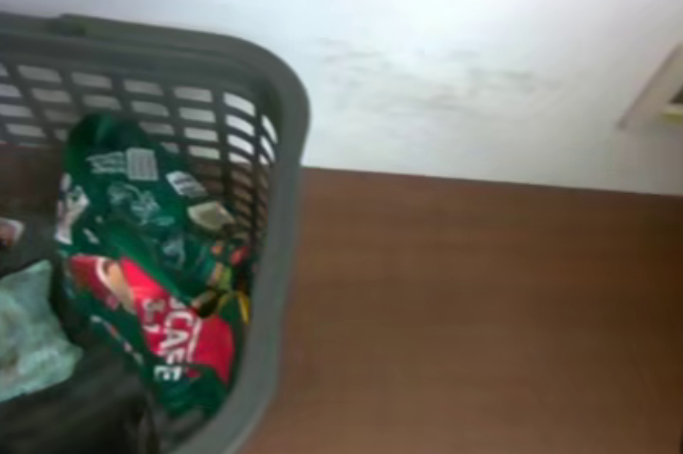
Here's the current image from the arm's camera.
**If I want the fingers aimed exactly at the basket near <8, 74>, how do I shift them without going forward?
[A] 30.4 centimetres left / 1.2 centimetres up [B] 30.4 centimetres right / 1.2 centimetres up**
A

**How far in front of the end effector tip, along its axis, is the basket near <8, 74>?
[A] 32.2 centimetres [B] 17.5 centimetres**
A

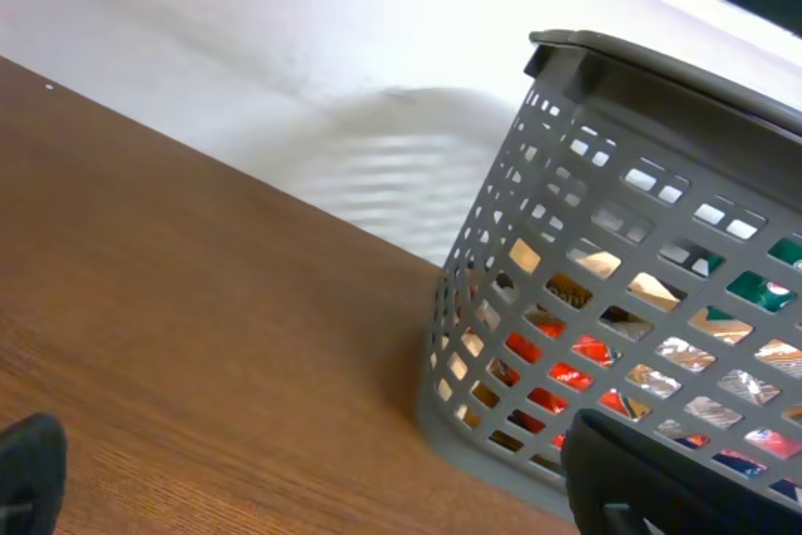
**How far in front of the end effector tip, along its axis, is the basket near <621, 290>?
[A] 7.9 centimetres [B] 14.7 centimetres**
B

